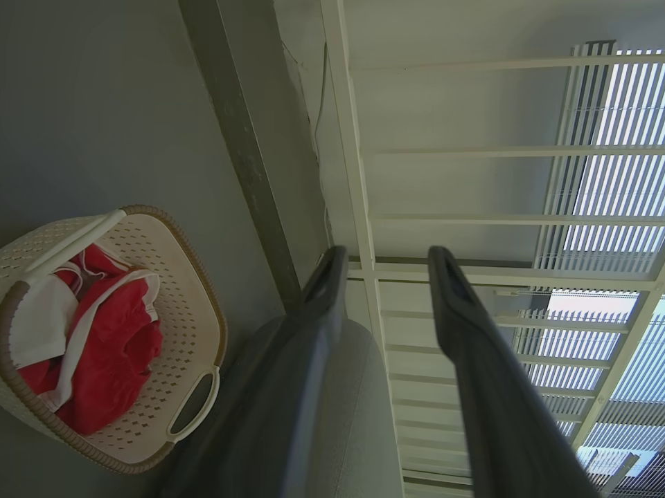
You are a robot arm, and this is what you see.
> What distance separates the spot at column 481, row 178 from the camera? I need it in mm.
1012 millimetres
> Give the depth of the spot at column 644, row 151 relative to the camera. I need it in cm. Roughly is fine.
71 centimetres
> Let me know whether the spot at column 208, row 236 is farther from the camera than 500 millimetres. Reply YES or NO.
YES
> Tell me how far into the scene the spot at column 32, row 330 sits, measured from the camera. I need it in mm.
383 millimetres
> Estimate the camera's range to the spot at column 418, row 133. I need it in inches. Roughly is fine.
39 inches
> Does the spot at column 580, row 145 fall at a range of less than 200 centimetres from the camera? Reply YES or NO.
YES
